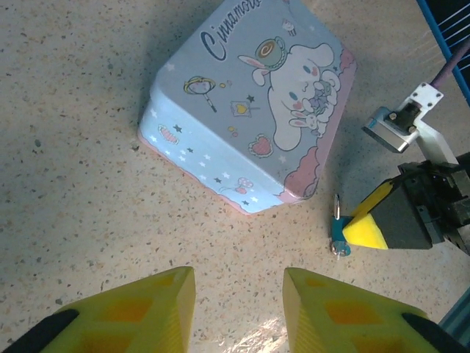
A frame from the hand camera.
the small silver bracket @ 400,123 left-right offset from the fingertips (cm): right by 13.5
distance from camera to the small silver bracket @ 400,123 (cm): 23.8
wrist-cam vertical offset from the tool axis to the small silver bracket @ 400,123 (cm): up by 0.4
